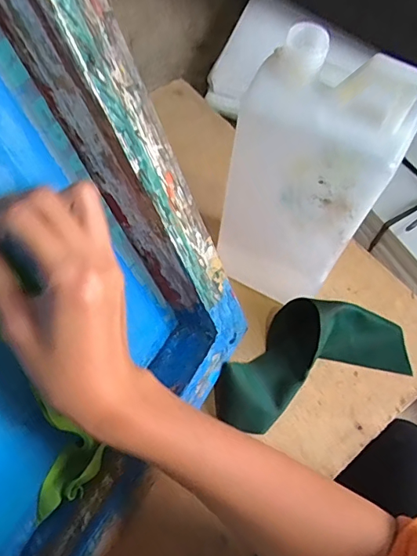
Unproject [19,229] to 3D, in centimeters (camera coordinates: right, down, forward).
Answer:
(-8.3, -2.1, 20.3)

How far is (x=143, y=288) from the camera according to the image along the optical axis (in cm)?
33.8

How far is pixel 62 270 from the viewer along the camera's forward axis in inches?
7.95

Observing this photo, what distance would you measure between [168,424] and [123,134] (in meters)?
0.153

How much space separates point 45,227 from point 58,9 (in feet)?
0.294

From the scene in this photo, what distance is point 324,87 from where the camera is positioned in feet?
0.908

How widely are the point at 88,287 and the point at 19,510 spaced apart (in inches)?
6.86

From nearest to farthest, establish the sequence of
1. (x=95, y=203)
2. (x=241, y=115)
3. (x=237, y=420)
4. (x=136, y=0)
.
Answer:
(x=95, y=203) < (x=241, y=115) < (x=237, y=420) < (x=136, y=0)

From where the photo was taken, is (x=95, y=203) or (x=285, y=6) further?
(x=285, y=6)

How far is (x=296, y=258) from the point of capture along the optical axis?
365mm

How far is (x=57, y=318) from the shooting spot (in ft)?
0.678

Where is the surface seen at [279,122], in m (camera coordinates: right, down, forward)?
(0.040, -0.088, 0.275)

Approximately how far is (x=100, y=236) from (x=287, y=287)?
0.208m

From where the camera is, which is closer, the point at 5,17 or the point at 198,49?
the point at 5,17

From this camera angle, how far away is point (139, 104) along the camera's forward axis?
0.811ft

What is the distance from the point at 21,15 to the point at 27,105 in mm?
42

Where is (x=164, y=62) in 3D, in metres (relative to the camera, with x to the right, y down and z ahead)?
(-0.108, -0.519, 1.167)

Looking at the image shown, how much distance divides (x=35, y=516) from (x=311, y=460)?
0.208 metres

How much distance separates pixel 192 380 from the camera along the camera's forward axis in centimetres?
33.7

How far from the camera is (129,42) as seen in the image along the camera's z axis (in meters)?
1.198

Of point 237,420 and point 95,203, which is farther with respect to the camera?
point 237,420

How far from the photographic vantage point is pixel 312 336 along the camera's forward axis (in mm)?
379

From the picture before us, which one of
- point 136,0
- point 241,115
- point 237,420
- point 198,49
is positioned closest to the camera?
point 241,115
